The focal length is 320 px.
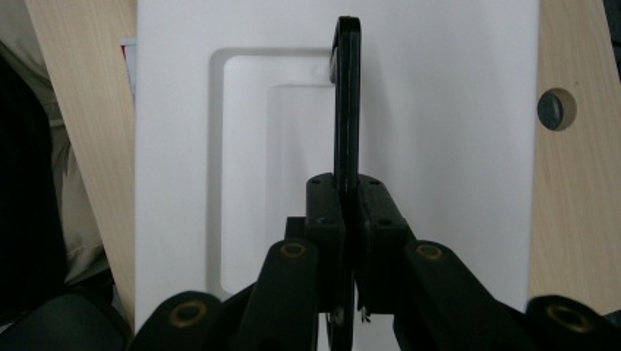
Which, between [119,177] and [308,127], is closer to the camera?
[308,127]

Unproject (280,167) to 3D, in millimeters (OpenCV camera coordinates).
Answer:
(-15, -4, 165)

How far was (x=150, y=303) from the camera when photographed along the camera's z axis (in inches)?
6.84

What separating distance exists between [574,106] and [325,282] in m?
0.432

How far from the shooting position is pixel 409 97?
160mm

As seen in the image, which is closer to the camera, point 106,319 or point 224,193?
point 224,193

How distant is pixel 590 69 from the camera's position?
0.367 metres

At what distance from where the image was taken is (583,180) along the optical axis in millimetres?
373

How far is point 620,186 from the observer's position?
0.378 meters

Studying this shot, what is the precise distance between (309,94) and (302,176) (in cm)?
4.2

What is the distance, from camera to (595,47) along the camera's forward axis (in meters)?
0.367

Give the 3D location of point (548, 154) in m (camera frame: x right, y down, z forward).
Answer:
(0.277, -0.024, 0.367)

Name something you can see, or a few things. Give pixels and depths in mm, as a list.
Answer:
- white lid [440, 110]: 160 mm
- thin black handle [347, 94]: 95 mm

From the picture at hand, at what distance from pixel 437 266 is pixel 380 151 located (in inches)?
3.90

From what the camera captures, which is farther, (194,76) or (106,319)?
(106,319)

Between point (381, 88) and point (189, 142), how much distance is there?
10.4 cm

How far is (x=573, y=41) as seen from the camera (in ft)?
1.195

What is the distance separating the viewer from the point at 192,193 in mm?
172
